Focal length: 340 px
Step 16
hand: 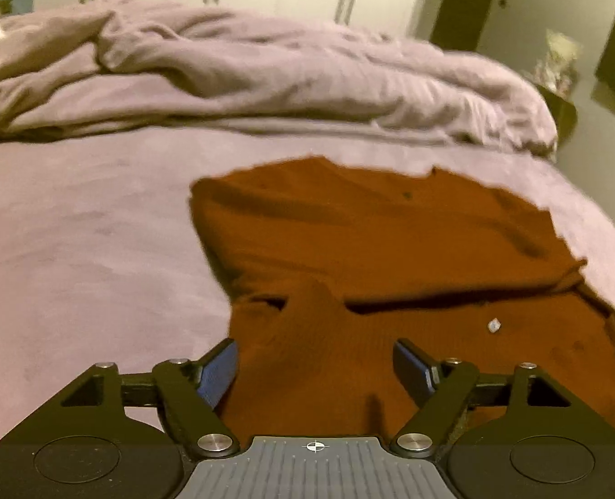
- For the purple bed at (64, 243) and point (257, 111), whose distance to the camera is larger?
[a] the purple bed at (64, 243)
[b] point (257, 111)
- [b]
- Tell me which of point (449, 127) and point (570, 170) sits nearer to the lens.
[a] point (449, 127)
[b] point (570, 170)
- [a]
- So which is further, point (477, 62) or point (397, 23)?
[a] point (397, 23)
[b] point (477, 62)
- [a]
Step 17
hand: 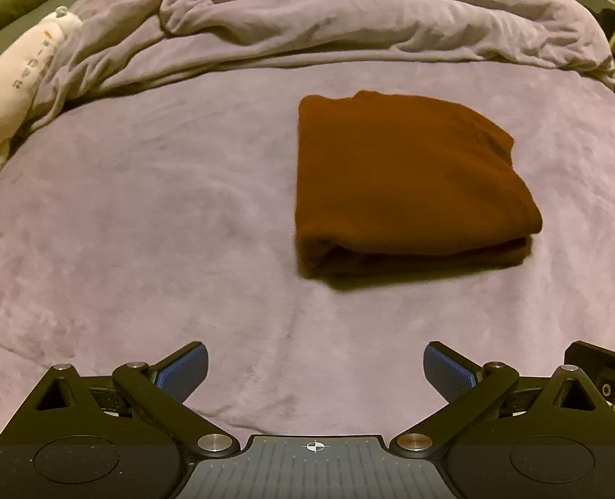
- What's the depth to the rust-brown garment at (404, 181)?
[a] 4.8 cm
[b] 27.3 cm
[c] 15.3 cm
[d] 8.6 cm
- [b]
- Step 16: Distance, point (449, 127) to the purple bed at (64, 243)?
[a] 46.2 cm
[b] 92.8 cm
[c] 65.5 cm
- [c]
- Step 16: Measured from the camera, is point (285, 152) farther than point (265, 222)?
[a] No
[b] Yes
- [b]
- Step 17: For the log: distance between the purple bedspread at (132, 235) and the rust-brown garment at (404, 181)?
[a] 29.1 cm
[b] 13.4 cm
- [a]
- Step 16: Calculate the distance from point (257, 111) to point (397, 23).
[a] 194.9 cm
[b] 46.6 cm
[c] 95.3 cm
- [a]
